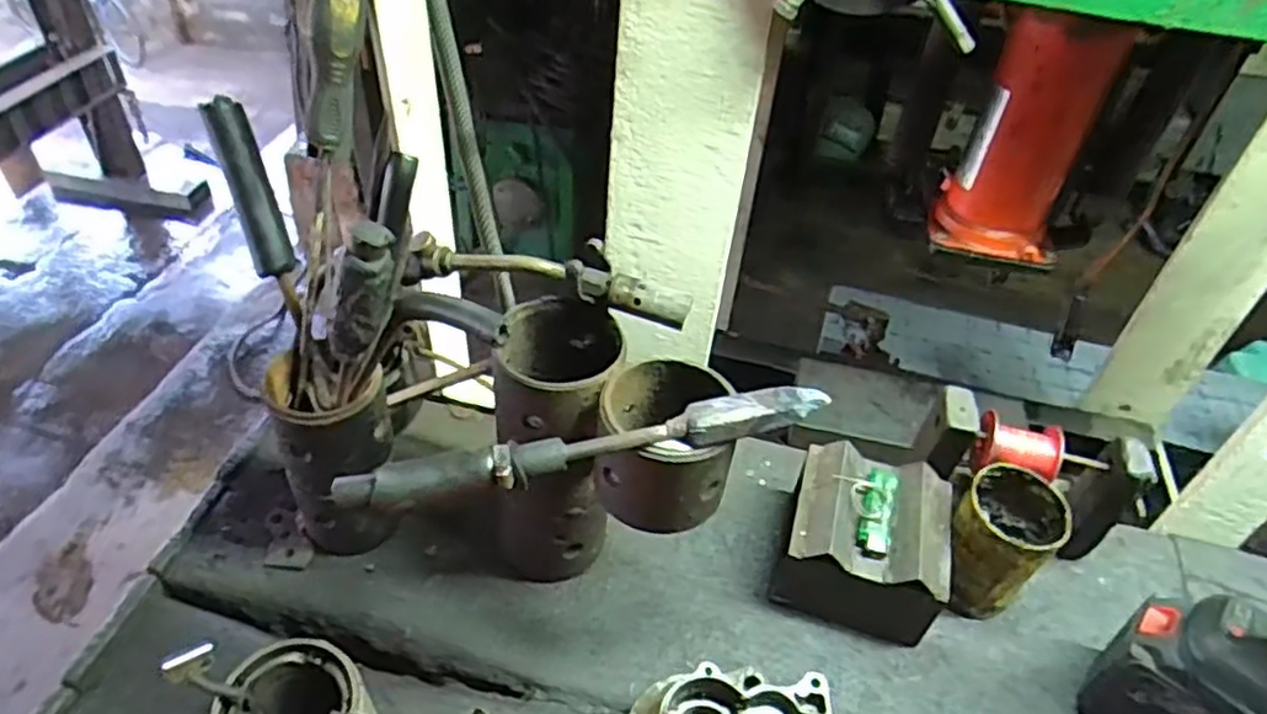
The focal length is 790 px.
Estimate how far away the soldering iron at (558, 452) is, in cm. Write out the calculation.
Opposite edges: (327, 499), (830, 399)
Actual span across the view ~ 29.1 cm
Apparent span = sqrt((830 - 327)**2 + (499 - 399)**2) = 513 px
Distance = focal length * actual span / apparent span = 790 * 29.1 / 513 = 44.8 cm
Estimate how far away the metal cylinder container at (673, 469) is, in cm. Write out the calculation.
Opposite edges: (665, 358), (665, 533)
Actual span across the view ~ 11.4 cm
Apparent span = 533 - 358 = 175 px
Distance = focal length * actual span / apparent span = 790 * 11.4 / 175 = 51.5 cm
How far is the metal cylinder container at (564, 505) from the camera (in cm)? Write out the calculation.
Opposite edges: (556, 297), (556, 581)
Actual span across the view ~ 21.6 cm
Apparent span = 581 - 297 = 284 px
Distance = focal length * actual span / apparent span = 790 * 21.6 / 284 = 60.1 cm
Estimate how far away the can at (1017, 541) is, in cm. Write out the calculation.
Opposite edges: (993, 463), (992, 616)
Actual span across the view ~ 12.3 cm
Apparent span = sqrt((993 - 992)**2 + (616 - 463)**2) = 153 px
Distance = focal length * actual span / apparent span = 790 * 12.3 / 153 = 63.5 cm
